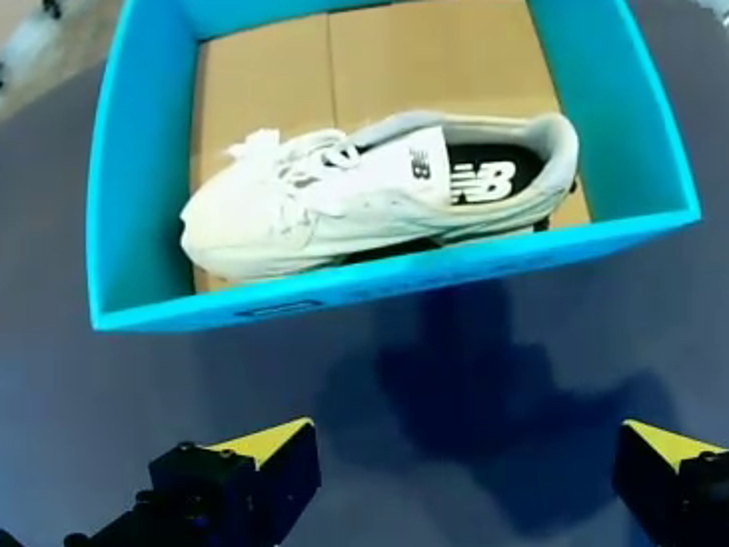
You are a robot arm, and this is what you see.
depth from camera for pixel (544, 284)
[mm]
It's 330 millimeters away.

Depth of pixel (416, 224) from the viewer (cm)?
About 24.7 centimeters from the camera.

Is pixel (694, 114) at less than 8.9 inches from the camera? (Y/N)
N

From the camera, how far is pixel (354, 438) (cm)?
About 33.0 centimeters from the camera.

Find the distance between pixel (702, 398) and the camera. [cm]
That's 30.0 centimeters.

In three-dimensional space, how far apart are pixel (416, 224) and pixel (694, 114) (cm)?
Around 36.8 centimeters, point to point.

